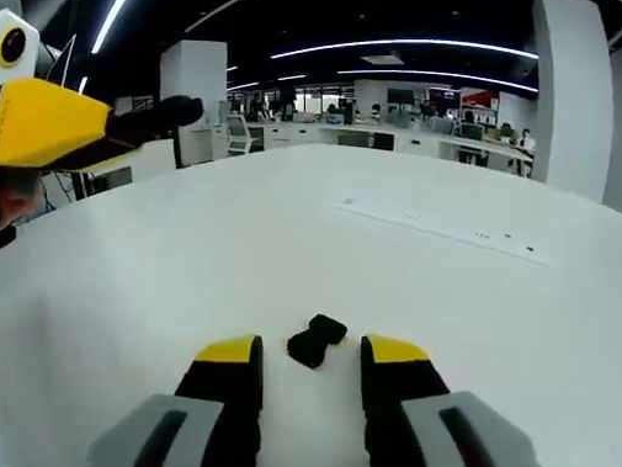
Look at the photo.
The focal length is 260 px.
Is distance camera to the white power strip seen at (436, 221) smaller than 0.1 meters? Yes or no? No.
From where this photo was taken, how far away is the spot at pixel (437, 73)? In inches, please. 161.2
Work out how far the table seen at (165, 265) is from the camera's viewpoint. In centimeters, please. 20.2
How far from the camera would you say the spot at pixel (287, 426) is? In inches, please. 3.4
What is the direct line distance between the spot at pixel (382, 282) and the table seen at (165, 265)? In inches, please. 7.1
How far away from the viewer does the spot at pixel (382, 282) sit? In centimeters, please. 18.4
